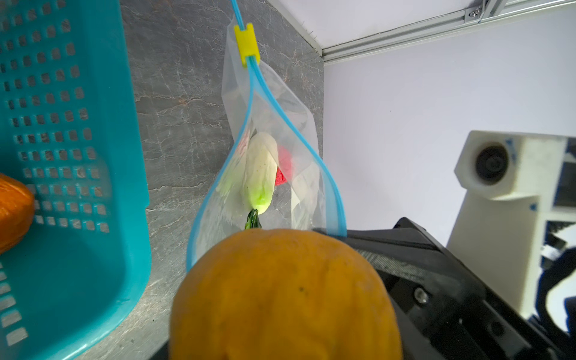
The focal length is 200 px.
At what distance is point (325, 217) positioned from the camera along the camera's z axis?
0.119 meters

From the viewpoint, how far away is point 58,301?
0.375 ft

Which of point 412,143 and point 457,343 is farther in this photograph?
point 412,143

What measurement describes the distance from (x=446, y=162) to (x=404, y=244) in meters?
0.557

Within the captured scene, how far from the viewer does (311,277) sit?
0.059m

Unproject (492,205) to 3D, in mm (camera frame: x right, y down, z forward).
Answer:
(113, 15, 114)

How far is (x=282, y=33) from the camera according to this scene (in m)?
0.425

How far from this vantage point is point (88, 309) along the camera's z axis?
11.2 cm

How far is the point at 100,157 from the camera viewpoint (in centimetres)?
11.4

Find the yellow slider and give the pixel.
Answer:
[247,45]

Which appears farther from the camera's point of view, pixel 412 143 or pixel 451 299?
pixel 412 143

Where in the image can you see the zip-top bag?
[299,124]

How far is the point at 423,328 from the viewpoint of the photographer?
10.8 centimetres

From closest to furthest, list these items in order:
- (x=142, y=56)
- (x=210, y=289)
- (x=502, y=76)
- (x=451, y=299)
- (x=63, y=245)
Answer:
(x=210, y=289)
(x=451, y=299)
(x=63, y=245)
(x=142, y=56)
(x=502, y=76)

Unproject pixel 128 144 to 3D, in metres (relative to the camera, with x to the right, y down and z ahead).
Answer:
(-0.095, -0.018, 0.118)

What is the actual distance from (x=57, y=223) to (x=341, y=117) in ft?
2.139

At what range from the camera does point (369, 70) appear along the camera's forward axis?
2.010ft

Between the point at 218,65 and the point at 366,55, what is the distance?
499 millimetres

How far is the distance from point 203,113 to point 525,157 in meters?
0.301
